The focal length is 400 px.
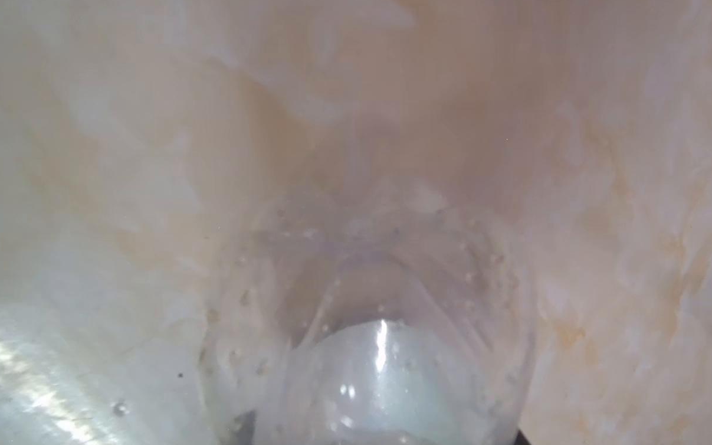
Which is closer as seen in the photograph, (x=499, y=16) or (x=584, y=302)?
(x=499, y=16)

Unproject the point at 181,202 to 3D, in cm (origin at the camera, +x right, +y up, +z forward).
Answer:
(-4.1, 0.5, 9.5)

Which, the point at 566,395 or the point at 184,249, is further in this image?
the point at 566,395

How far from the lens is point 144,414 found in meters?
0.110

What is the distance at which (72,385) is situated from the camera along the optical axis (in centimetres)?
10.1

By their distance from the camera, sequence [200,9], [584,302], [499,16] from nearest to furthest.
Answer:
[200,9] < [499,16] < [584,302]

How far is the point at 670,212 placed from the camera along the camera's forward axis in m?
0.154

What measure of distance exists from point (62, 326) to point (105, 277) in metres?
0.015

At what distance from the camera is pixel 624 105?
5.04 inches

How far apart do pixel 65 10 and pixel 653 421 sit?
0.925 feet

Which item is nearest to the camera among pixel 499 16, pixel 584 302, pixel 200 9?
pixel 200 9

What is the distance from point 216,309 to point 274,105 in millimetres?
52

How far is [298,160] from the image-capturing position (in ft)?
0.328

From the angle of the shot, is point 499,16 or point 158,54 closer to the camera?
point 158,54

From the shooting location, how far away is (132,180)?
90 mm

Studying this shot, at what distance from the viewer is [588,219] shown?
0.461 feet

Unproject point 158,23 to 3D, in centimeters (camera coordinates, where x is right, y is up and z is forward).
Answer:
(-4.0, 3.8, 8.1)

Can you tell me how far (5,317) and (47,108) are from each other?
0.045 meters

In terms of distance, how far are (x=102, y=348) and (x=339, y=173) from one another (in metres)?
0.071

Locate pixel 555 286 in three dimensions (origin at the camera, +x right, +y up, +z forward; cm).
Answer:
(7.5, -2.2, 14.6)

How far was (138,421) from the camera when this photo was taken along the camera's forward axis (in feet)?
0.361

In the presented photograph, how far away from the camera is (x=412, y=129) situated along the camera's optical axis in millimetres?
107
